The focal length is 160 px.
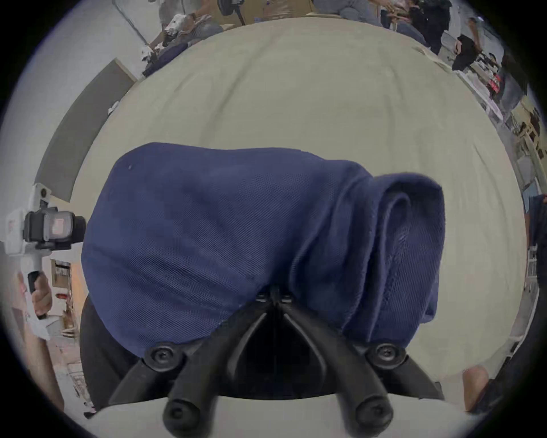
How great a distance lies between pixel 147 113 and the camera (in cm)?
25.1
